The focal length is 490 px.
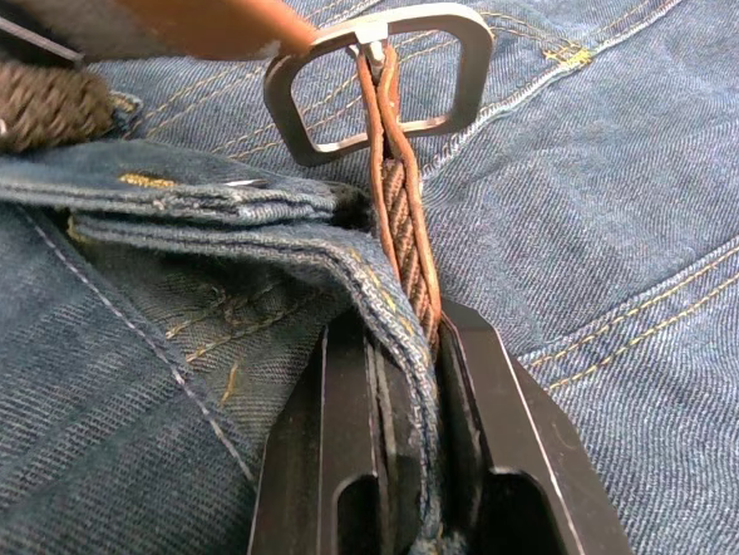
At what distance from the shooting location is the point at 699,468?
9.1 centimetres

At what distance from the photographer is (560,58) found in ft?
0.54

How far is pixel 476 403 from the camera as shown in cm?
6.4

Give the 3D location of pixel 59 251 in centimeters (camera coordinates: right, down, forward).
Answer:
(-6.4, -0.5, 10.1)

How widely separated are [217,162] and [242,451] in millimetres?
56

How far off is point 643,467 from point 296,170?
0.11m

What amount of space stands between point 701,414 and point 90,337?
0.12 meters

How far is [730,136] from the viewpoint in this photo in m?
0.15

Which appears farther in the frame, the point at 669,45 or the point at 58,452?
the point at 669,45

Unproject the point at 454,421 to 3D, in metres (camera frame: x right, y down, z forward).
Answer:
(0.012, 0.020, 0.068)

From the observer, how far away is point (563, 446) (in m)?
0.06

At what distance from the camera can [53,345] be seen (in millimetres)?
89

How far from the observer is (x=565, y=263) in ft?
0.39

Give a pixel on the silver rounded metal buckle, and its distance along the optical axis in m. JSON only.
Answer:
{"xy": [471, 73], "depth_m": 0.110}

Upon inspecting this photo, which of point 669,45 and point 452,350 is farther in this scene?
point 669,45

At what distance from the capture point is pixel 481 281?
0.11 metres

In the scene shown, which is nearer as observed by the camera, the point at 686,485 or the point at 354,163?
the point at 686,485

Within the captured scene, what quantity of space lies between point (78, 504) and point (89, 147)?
0.231ft
